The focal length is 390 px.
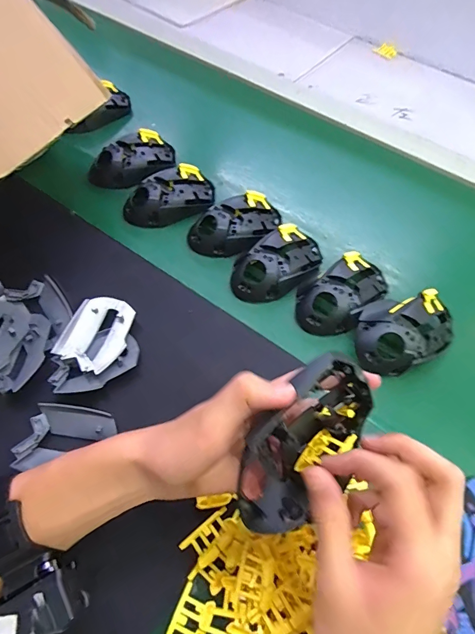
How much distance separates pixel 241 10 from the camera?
89.3 centimetres

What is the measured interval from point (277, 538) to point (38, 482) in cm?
17.5

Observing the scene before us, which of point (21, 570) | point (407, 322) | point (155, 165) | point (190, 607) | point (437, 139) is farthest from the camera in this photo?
point (437, 139)

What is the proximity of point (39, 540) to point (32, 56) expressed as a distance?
0.572m

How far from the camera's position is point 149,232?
491 mm

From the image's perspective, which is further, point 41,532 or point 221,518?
point 221,518

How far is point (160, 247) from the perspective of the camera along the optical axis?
0.486 meters

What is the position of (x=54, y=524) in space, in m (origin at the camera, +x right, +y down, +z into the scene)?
(-0.122, 0.139, 0.260)

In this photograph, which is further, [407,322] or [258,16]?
[258,16]

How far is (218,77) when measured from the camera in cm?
72.6

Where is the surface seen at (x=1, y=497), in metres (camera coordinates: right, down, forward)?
(-0.159, 0.121, 0.262)

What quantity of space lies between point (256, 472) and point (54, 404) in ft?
0.643

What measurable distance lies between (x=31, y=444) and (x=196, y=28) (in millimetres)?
943

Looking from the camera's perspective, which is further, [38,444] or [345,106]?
[345,106]

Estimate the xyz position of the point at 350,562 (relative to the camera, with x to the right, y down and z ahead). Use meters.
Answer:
(0.062, 0.134, 0.211)

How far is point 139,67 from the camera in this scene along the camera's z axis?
0.727 m

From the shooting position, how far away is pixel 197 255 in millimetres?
471

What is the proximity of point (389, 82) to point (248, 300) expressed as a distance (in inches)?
22.57

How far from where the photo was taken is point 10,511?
25.4cm

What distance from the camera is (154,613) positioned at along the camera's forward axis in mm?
293

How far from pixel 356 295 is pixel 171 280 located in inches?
7.83

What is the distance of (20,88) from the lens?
0.519 m

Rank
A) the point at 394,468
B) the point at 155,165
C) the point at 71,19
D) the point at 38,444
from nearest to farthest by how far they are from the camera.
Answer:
the point at 394,468, the point at 38,444, the point at 155,165, the point at 71,19
